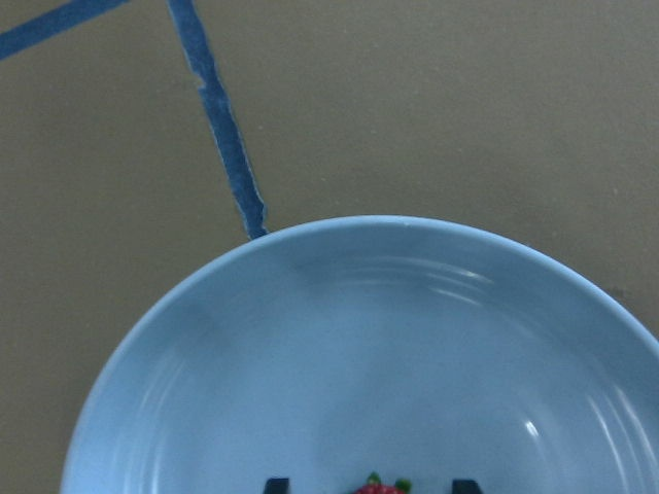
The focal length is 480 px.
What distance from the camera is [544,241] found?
16.0 centimetres

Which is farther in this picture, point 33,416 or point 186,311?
point 33,416

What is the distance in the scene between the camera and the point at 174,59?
0.178 m

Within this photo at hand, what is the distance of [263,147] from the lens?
173mm

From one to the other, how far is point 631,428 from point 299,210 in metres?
0.127

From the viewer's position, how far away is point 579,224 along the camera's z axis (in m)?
0.158

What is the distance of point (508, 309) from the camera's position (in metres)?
0.153

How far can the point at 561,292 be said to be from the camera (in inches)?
5.47

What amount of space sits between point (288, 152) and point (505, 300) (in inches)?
3.51

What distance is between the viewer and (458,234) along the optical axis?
0.455ft

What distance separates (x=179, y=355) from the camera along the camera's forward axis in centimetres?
16.0

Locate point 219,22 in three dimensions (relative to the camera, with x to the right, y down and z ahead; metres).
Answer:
(-0.041, -0.083, 0.176)

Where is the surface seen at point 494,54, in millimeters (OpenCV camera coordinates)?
(56, -66, 163)

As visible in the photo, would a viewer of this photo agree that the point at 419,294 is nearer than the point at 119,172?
Yes

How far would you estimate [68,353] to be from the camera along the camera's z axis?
18.1cm

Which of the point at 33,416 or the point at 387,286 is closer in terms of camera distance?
the point at 387,286

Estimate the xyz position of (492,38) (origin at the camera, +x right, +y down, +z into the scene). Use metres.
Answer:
(0.056, -0.071, 0.163)

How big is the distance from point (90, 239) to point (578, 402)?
0.591 ft

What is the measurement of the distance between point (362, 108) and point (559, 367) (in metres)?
0.108

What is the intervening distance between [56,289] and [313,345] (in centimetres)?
10.2

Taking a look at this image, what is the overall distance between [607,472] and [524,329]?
0.051 metres
